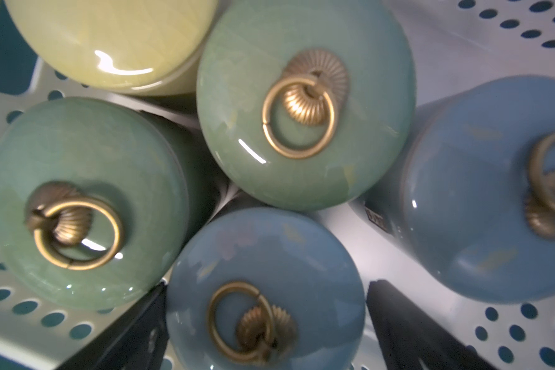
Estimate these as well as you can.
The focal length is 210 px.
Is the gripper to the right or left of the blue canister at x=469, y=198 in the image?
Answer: Left.
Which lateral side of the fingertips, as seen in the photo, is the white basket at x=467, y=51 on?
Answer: Right.
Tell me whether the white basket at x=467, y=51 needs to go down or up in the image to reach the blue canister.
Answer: Down.
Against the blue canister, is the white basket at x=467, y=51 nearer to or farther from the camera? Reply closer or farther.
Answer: Farther.
